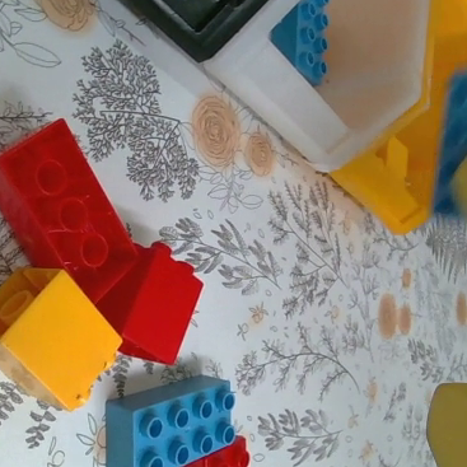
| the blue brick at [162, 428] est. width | 35 mm. |
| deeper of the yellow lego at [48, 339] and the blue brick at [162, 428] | The blue brick. |
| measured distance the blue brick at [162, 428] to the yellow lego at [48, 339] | 75 mm. |
